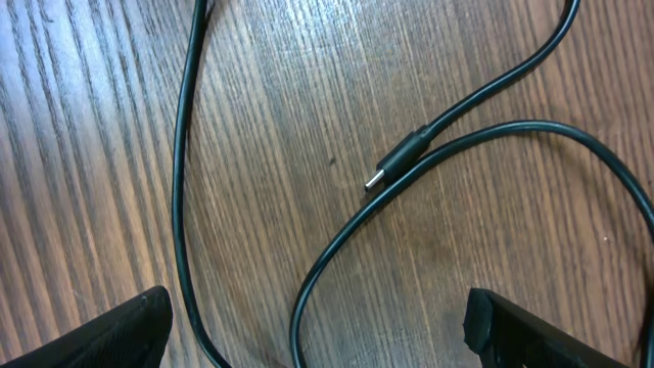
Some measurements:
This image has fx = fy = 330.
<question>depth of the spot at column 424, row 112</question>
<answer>10.9 cm</answer>
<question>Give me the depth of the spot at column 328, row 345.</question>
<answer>11.6 cm</answer>
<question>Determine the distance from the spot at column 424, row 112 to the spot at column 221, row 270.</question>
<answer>8.7 cm</answer>
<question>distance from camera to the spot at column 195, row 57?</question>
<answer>10.8 cm</answer>
